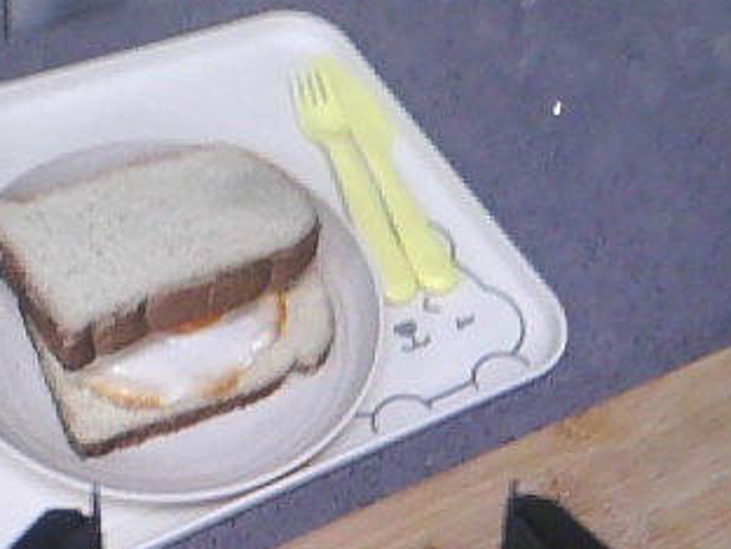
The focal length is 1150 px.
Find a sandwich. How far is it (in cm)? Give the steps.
Location: (165, 282)
Edges: (29, 334), (316, 238)
Size in the image = sqrt((316 - 29)**2 + (334 - 238)**2) = 303 px
True size ~ 12.8 cm
Depth = focal length * true size / size in the image = 1150 * 12.8 / 303 = 48.6 cm
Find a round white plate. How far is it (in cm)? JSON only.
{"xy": [237, 451], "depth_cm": 49.0}
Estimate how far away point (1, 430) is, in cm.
47.3
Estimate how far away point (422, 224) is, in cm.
57.9
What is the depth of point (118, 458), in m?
0.481
